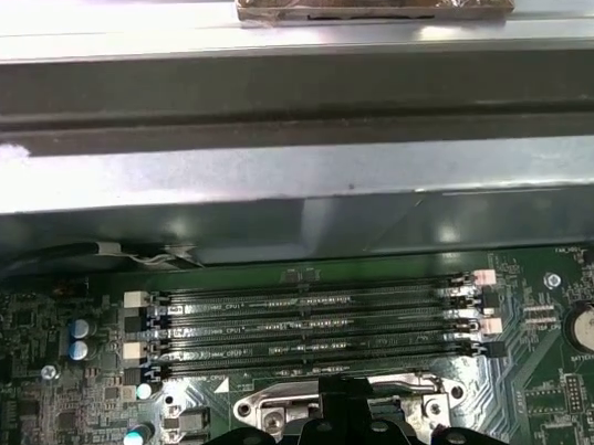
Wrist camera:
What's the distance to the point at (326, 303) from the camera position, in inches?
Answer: 7.8 inches.
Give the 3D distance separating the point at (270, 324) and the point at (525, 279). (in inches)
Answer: 4.8 inches.
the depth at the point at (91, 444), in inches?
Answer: 7.4 inches.
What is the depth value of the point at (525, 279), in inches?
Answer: 8.0 inches.
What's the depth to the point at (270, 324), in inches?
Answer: 7.7 inches.
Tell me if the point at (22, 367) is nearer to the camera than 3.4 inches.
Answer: No.
